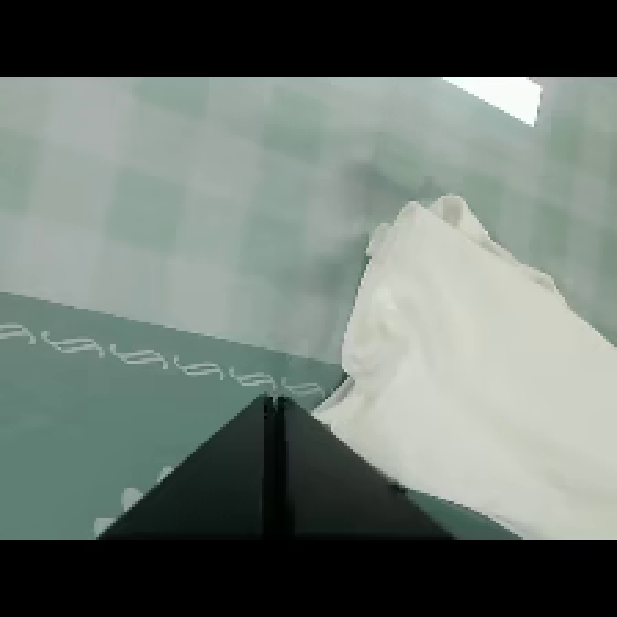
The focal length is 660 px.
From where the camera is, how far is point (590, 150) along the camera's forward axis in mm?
532

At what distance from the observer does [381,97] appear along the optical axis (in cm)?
43.2

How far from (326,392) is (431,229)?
0.420ft

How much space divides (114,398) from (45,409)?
3.4 centimetres

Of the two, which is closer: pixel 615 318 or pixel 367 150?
pixel 367 150

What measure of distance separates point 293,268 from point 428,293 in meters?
0.094

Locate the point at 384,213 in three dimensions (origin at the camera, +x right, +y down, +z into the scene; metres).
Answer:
(0.063, -0.069, 0.430)

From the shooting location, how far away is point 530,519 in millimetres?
466

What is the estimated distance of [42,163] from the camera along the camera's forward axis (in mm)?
329

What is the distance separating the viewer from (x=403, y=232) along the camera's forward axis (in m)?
0.426

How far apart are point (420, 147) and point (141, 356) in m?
0.236

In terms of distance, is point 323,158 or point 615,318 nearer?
point 323,158

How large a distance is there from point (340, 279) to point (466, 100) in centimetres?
17.0

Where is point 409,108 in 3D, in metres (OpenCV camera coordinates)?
(0.081, -0.141, 0.443)

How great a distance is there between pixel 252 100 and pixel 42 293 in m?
0.164

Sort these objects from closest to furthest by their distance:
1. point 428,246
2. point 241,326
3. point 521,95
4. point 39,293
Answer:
1. point 39,293
2. point 241,326
3. point 428,246
4. point 521,95

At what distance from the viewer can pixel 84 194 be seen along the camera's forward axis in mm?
338

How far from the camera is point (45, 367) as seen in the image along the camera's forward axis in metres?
0.325

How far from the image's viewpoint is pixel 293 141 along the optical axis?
399 millimetres

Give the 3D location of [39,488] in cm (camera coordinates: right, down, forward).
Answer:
(-12.1, 8.3, 32.2)

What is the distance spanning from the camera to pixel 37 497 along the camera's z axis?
0.321m

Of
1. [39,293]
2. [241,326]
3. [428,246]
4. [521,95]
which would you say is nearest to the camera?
[39,293]

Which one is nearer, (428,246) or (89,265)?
(89,265)
